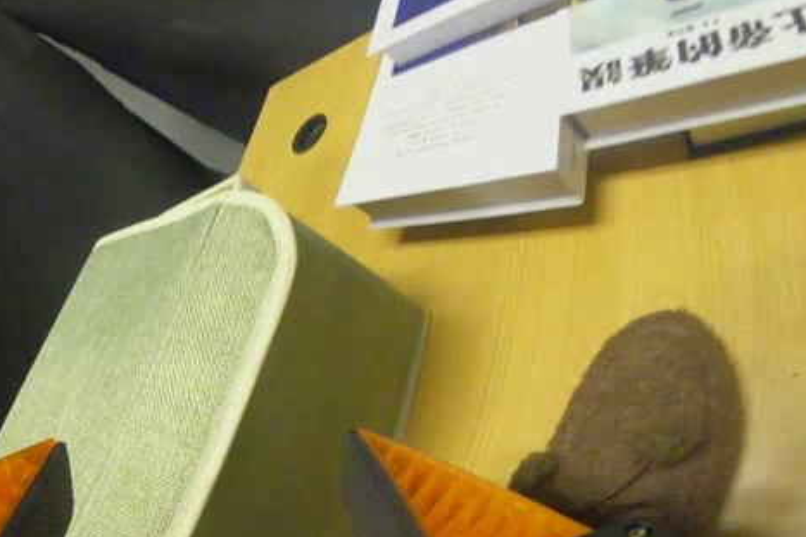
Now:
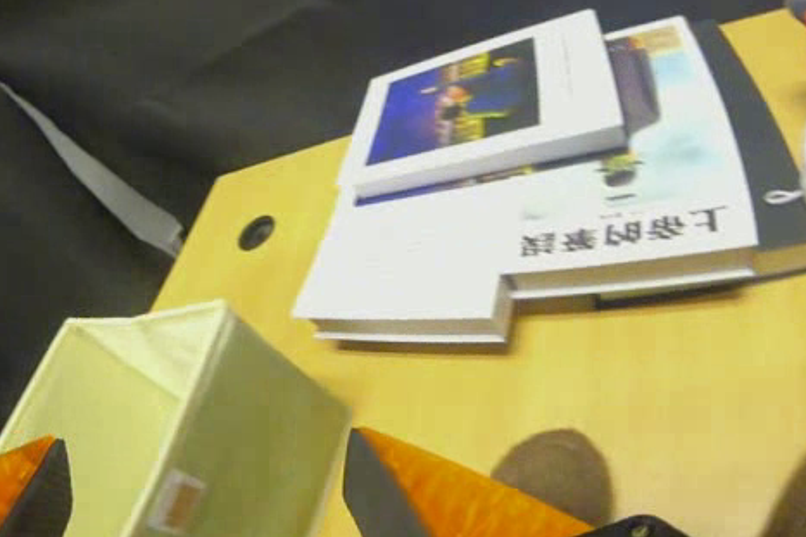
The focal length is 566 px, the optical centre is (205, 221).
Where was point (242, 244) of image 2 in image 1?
[296, 147]
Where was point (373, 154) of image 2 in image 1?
[402, 13]
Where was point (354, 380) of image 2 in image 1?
[425, 276]
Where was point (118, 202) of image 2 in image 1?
[183, 136]
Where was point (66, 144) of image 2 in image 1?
[121, 85]
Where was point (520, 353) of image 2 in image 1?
[606, 220]
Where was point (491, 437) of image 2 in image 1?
[585, 330]
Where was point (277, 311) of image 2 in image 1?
[330, 206]
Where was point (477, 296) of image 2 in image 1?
[540, 149]
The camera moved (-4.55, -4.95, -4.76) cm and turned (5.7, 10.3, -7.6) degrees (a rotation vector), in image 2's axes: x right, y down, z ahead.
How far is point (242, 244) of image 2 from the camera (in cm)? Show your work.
In image 1: (296, 147)
Lens distortion: too large to triangulate
Estimated depth ≈ 68.3 cm
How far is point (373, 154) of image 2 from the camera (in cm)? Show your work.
In image 1: (402, 13)
Lens distortion: too large to triangulate
Estimated depth ≈ 44.7 cm
